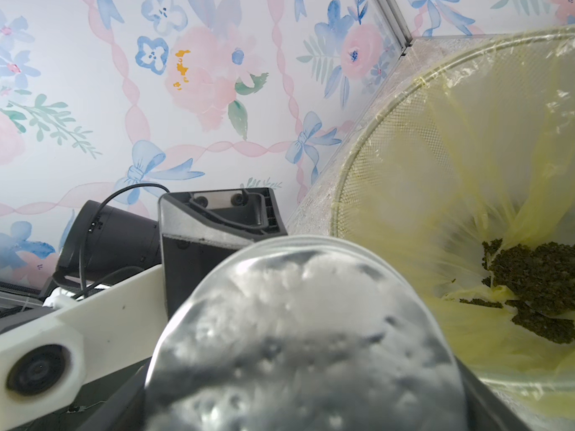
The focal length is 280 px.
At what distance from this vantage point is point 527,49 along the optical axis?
21.4 centimetres

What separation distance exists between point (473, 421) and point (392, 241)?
0.864 feet

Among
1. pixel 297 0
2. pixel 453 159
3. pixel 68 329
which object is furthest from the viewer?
pixel 297 0

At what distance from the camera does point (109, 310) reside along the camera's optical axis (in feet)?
0.516

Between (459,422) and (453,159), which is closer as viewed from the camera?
(459,422)

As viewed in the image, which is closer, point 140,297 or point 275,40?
point 140,297

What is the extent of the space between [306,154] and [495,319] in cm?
59.9

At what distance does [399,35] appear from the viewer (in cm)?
74.3

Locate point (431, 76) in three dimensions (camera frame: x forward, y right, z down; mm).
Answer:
(274, 150, -135)

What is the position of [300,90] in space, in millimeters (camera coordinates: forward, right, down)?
(714, 35, -304)

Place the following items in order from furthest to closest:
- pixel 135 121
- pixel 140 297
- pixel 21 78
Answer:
pixel 135 121
pixel 21 78
pixel 140 297

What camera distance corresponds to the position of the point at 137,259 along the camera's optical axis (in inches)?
8.88

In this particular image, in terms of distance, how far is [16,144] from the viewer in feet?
1.693

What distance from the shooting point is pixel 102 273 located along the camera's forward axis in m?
0.218

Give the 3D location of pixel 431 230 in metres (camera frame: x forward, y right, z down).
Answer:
(0.357, 0.192, 0.018)

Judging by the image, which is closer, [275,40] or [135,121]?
[135,121]

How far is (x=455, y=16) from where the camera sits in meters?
0.592

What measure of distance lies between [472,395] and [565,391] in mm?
120

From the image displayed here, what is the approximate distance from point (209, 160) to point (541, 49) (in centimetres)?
61.1

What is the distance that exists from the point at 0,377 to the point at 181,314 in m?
0.103

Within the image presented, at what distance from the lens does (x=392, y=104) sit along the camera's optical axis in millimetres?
296

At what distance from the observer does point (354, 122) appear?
0.836m

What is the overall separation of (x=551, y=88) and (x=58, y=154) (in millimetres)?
719
